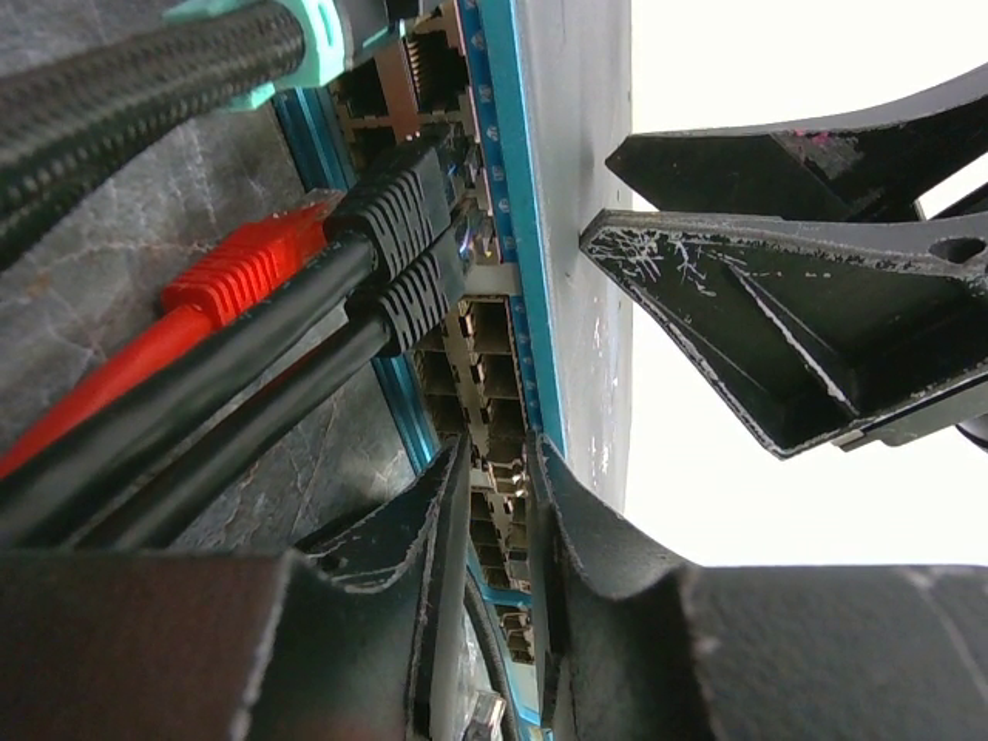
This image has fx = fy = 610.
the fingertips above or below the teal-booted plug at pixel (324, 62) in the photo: below
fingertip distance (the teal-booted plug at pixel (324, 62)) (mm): 100
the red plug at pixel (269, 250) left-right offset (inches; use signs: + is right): -1.2
